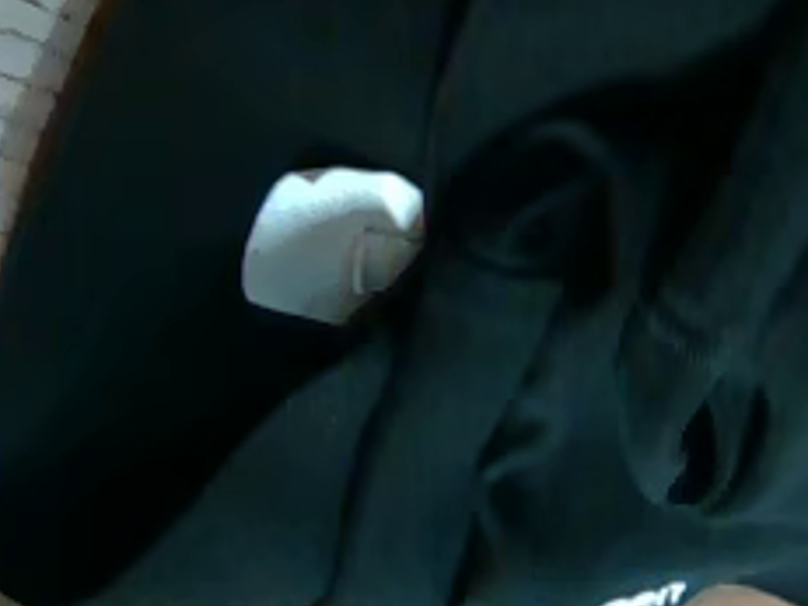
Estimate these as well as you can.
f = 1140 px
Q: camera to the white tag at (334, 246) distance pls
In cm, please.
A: 17.2 centimeters
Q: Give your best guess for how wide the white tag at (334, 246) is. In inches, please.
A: 1.0 inches
